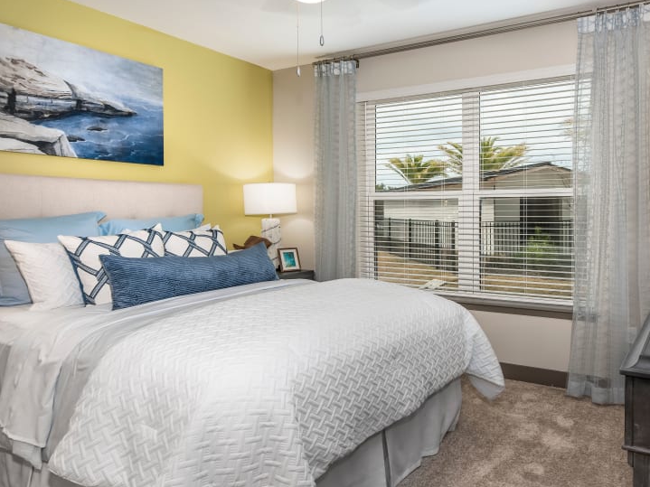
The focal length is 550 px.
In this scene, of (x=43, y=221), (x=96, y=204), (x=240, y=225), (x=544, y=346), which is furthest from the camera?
(x=240, y=225)

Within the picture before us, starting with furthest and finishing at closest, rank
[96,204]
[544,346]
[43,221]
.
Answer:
[544,346], [96,204], [43,221]

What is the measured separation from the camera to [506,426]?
10.2ft

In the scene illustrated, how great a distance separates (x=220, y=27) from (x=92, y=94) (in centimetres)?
103

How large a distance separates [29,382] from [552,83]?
362cm

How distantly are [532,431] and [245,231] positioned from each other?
2772 mm

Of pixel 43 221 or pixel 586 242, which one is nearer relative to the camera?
pixel 43 221

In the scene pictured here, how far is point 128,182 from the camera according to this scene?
3.55m

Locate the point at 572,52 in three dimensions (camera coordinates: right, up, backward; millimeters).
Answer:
(1593, 1234, -3777)

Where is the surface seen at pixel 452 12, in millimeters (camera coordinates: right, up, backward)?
(810, 1486, -3685)

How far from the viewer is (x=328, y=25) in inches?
153

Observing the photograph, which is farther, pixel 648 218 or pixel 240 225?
pixel 240 225

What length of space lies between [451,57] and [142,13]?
2.20 m

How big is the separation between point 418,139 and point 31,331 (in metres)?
3.20

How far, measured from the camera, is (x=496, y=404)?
11.4 ft

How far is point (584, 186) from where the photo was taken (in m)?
3.66

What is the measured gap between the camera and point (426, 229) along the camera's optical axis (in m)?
4.43

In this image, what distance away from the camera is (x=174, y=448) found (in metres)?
1.42

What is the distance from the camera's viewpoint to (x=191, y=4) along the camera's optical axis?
3.40 meters

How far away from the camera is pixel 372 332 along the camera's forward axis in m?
2.09

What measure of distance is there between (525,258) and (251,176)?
7.57 ft

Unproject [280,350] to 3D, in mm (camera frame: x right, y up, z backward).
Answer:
(-138, -328, -1691)

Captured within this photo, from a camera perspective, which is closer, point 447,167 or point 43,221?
point 43,221
